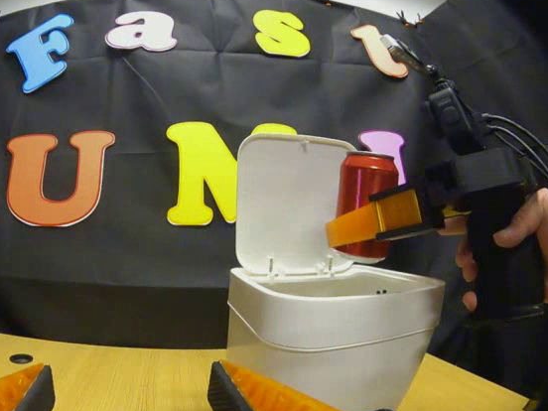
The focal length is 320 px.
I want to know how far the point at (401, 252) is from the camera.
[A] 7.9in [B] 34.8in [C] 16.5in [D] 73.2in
[B] 34.8in
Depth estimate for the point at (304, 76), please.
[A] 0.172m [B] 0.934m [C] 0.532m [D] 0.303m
[B] 0.934m
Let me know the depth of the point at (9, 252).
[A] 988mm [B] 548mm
[B] 548mm
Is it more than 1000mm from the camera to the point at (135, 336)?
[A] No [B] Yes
[A] No
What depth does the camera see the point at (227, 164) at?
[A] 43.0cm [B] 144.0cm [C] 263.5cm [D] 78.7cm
[D] 78.7cm
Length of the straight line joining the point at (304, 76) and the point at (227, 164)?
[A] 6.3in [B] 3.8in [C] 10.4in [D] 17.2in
[D] 17.2in
